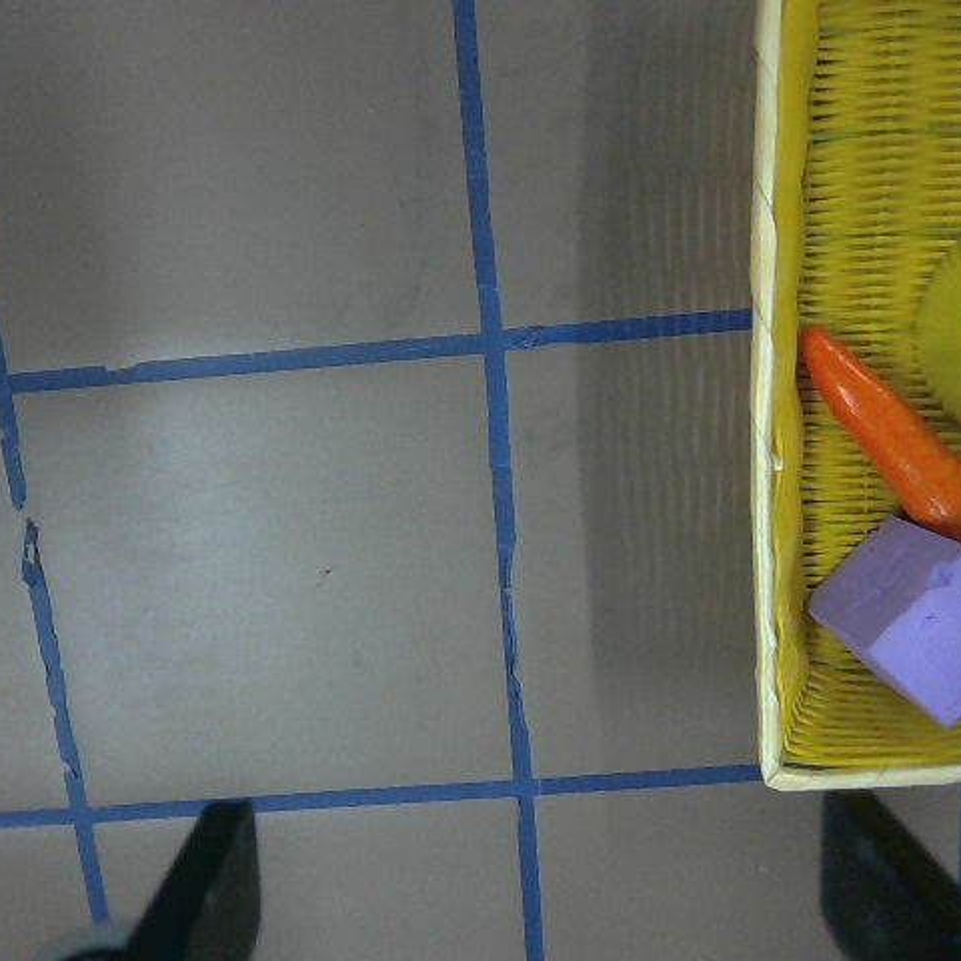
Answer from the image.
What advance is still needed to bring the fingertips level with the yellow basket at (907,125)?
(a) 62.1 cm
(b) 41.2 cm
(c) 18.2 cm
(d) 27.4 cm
d
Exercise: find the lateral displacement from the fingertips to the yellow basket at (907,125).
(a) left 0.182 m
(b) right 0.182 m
b
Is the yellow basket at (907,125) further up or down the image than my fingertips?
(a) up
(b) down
a
